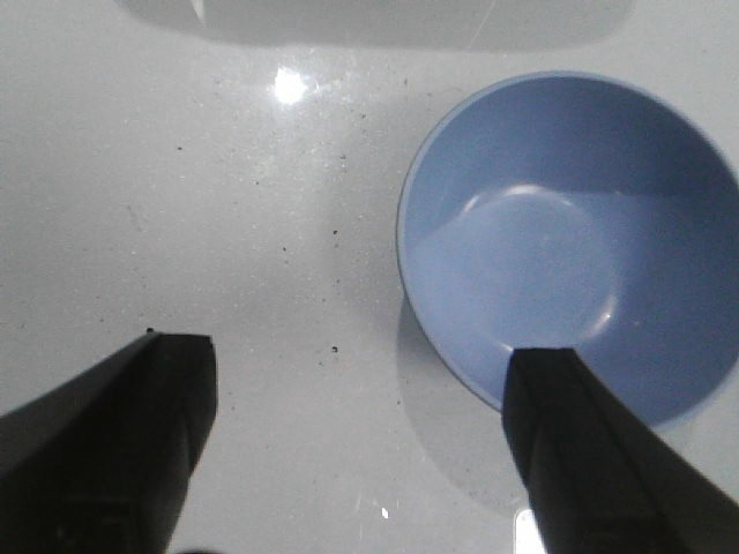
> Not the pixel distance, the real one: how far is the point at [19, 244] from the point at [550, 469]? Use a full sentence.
distance from the point at [19, 244] to the point at [550, 469] is roughly 24.3 cm
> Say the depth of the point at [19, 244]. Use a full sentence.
The camera sees the point at [19, 244] at a depth of 24.5 cm.
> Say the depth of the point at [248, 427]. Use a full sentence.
The point at [248, 427] has a depth from the camera of 23.4 cm.
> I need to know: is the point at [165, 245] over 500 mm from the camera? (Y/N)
N
